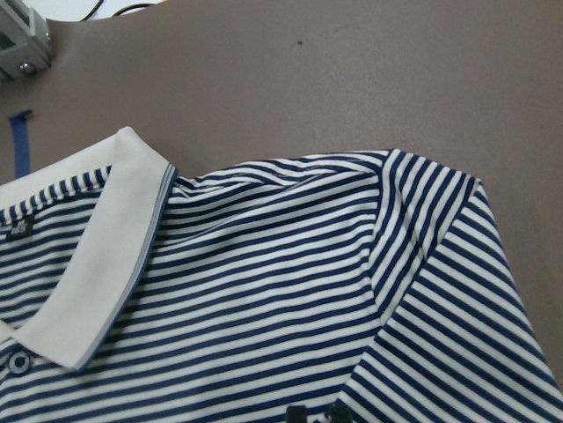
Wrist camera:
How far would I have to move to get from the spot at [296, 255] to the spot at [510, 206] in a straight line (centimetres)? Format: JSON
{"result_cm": 10.6}

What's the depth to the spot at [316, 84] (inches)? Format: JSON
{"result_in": 9.5}

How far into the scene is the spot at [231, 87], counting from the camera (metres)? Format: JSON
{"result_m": 0.250}

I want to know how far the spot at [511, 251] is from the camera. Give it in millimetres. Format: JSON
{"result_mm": 189}

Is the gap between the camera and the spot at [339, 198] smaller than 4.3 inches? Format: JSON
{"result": false}

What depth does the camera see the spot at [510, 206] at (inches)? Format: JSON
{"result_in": 7.7}

